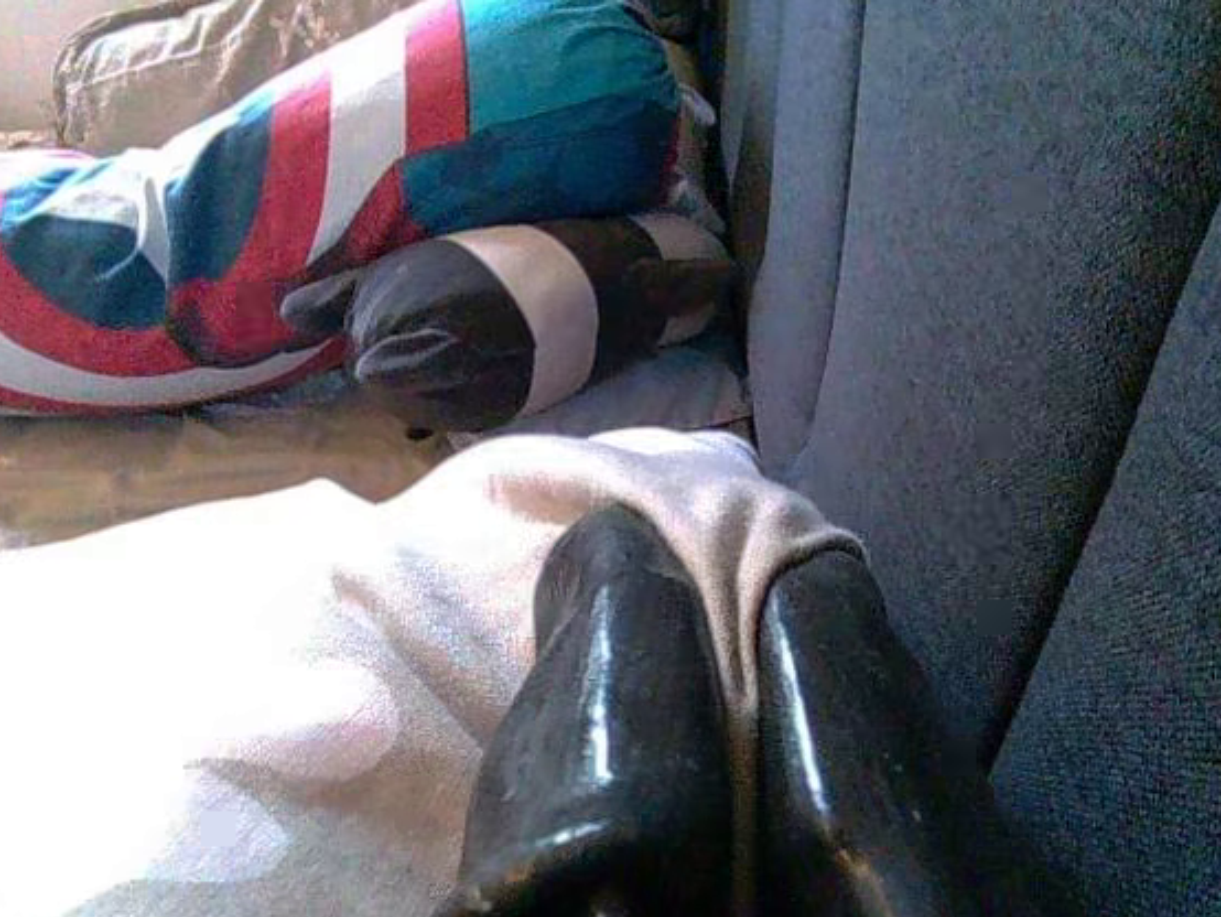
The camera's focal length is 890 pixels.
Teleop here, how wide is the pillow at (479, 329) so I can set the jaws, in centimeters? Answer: Around 13.2 cm, I'd say.
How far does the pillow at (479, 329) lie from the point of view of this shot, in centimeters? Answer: Estimated at 60.1 cm.
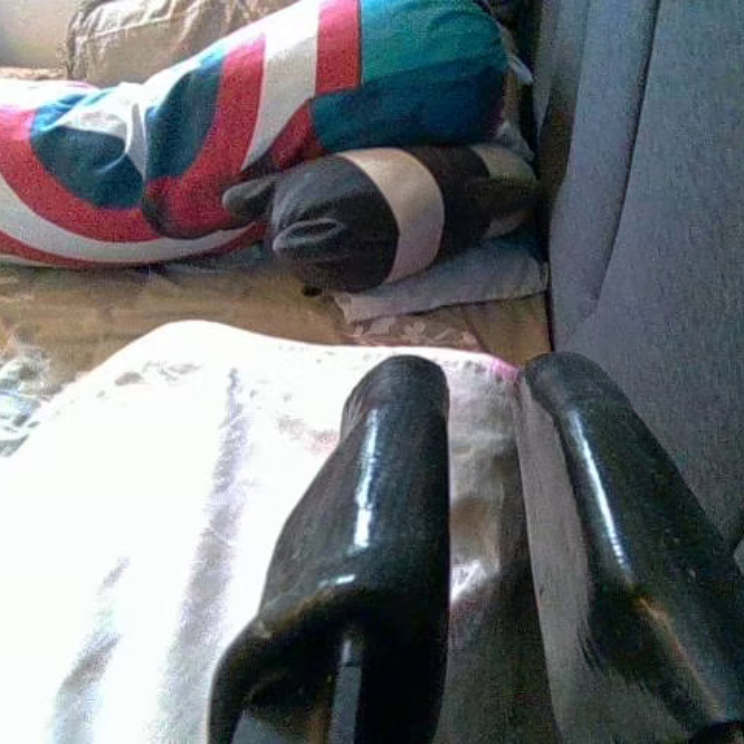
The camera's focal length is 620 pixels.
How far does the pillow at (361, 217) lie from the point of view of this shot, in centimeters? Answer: Estimated at 60.1 cm.
